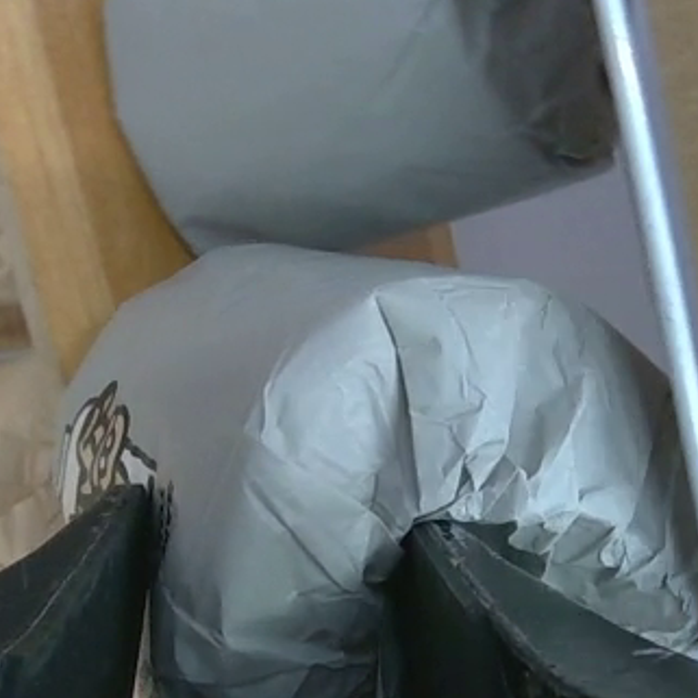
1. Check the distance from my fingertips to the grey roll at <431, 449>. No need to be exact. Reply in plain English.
The grey roll at <431, 449> sits 4 centimetres from the gripper's fingertips.
